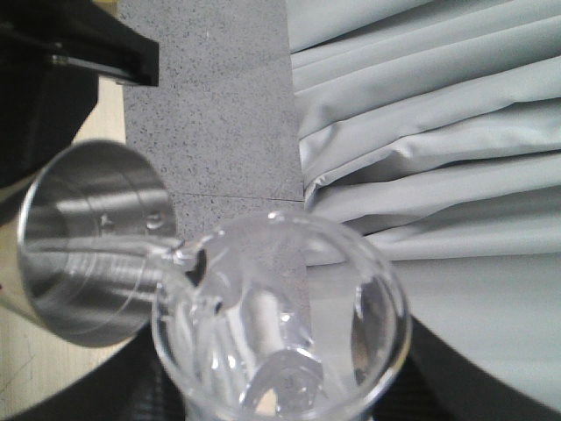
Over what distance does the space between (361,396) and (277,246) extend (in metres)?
0.043

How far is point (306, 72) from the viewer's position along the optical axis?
22.62 inches

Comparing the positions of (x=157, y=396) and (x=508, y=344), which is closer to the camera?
(x=157, y=396)

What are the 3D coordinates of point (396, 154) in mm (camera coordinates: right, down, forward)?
(129, -54, 494)

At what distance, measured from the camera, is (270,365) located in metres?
0.116

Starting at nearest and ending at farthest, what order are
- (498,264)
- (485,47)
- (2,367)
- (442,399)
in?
(442,399) → (2,367) → (485,47) → (498,264)

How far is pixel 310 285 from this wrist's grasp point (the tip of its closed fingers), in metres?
0.012

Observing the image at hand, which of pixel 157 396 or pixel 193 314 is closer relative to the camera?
pixel 157 396

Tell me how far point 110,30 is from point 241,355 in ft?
0.360

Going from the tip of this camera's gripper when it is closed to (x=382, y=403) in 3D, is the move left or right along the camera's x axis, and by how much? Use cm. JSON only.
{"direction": "right", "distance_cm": 2.0}

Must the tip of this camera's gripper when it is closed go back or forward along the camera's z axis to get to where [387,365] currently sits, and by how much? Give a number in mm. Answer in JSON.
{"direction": "back", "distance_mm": 31}

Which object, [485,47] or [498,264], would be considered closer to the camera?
[485,47]

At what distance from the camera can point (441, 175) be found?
0.488 metres

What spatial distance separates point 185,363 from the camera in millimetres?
88

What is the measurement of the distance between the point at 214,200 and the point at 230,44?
0.554 ft

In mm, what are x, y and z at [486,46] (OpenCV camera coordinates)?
(219, -167, 467)

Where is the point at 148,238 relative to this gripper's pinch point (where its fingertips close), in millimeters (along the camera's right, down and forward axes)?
(-38, -22, 1)

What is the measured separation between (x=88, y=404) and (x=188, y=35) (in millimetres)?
362

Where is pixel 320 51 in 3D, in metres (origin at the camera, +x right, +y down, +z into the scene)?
(0.049, -0.200, 0.575)

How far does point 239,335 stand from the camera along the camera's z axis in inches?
4.50

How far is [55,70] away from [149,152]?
7.71 inches

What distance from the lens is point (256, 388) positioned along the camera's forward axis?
0.114 m

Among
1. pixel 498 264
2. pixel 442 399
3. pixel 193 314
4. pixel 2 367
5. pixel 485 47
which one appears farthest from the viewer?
pixel 498 264

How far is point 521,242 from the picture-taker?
0.454m

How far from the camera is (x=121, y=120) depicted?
271 millimetres

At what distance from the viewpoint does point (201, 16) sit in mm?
399

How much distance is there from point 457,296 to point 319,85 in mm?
315
